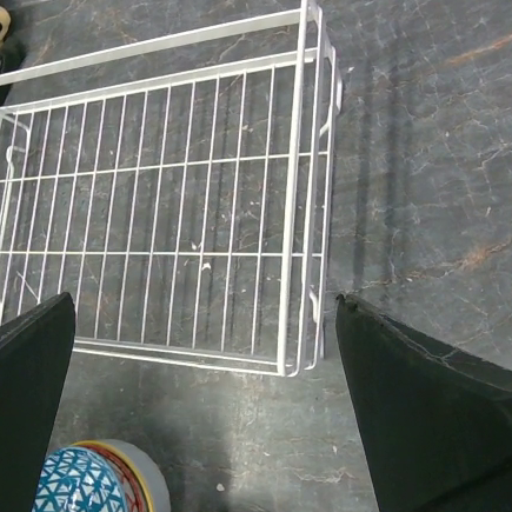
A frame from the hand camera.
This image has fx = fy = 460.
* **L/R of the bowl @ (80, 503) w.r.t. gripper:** left
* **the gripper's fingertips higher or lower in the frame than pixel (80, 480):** higher
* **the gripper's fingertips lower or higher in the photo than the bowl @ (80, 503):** higher
